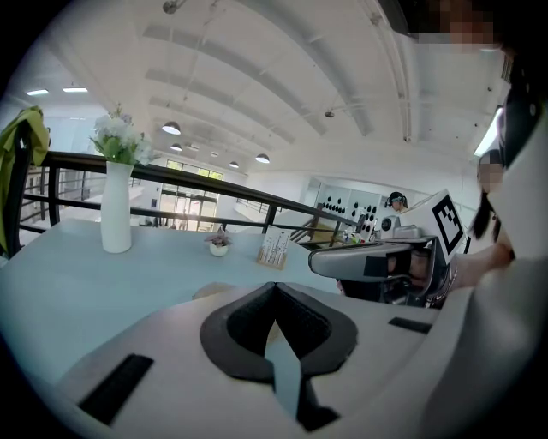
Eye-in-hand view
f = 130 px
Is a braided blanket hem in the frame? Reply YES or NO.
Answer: NO
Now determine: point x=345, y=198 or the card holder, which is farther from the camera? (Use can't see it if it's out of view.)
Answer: That would be point x=345, y=198.
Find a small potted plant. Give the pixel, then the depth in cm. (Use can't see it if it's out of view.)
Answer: x=220, y=247, 40 centimetres
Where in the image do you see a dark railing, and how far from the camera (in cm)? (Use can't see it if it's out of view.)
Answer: x=214, y=184, 65 centimetres
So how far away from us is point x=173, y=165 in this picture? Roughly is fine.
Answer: The camera is 527 centimetres from point x=173, y=165.
